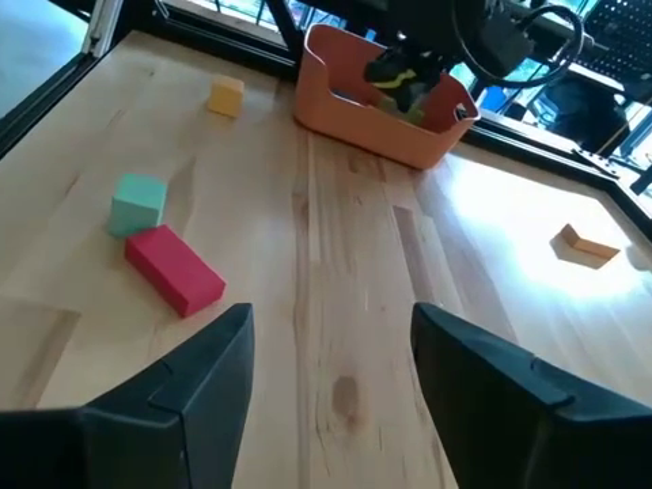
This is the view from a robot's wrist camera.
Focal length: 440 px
Along the image's vertical axis, the teal cube at 141,190 is displaced from the red block at 184,279 in this direction: up.
In image terms, the vertical direction the orange block at 226,90 must move to reach the red block at 184,279 is down.
Pushing the orange block at 226,90 to the red block at 184,279 moves it, in depth from the camera, closer
Along the camera's depth axis, the teal cube at 141,190 relative to the orange block at 226,90 is closer.
To bring the orange block at 226,90 to the horizontal middle of the image, push it to the right.
